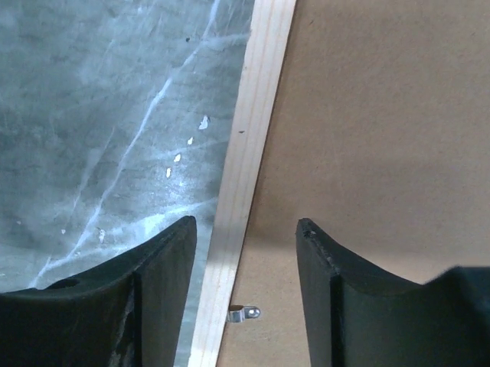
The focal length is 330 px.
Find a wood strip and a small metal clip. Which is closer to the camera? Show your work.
Wood strip: pixel (249, 138), depth ≈ 14.9 cm
Small metal clip: pixel (242, 313), depth ≈ 18.1 cm
Comparison: 14.9 < 18.1
Closer: wood strip
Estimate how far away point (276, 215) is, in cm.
16.0
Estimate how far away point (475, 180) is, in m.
0.15
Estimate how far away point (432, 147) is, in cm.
14.9
